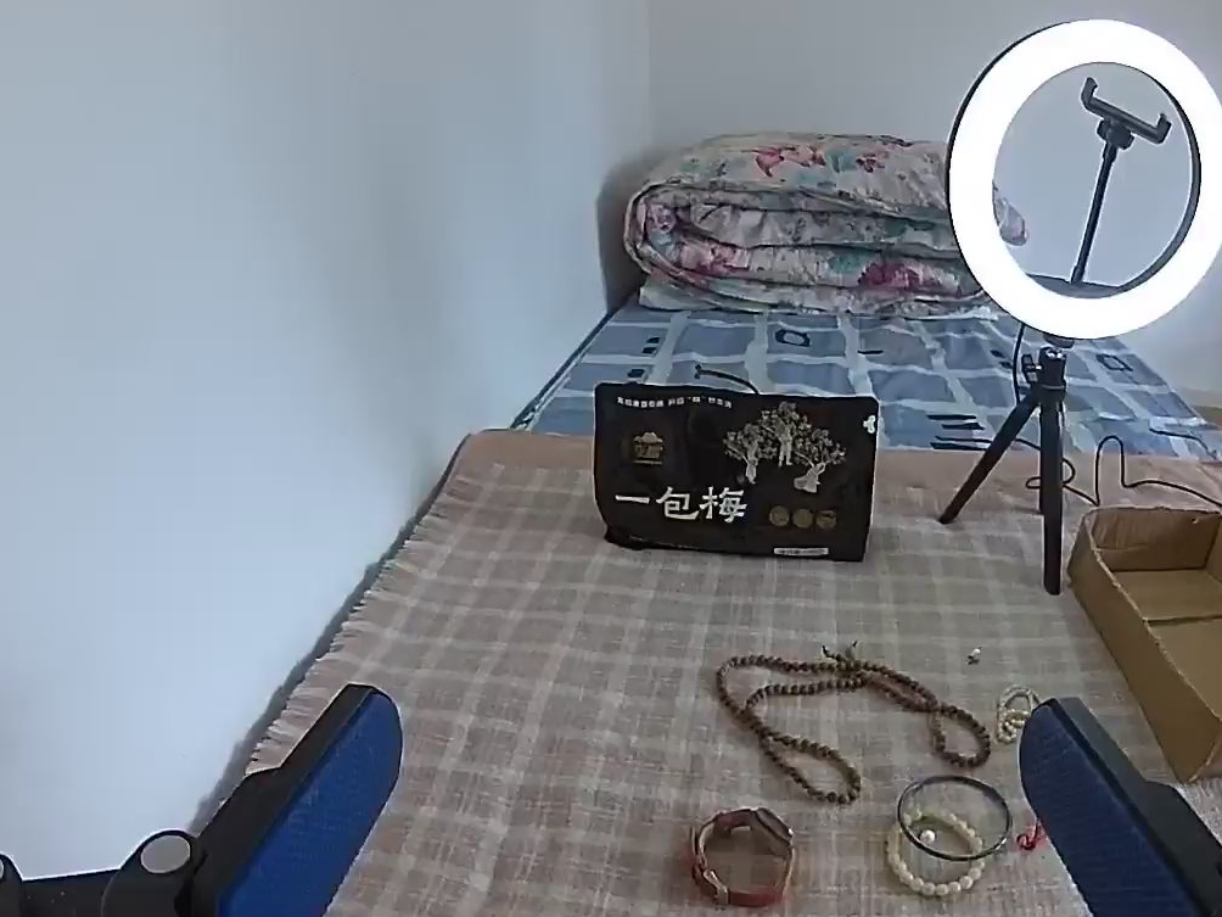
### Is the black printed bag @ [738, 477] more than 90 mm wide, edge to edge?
Yes

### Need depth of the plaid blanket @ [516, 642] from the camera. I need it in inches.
That's 21.4 in.

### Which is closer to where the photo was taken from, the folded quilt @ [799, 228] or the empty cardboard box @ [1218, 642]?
The empty cardboard box is closest.

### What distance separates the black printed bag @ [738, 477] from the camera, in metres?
Approximately 0.628 m.

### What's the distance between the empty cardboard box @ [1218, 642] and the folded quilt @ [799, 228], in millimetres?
The distance is about 1037 mm.

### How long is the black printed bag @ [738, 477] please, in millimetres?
Around 236 mm long.

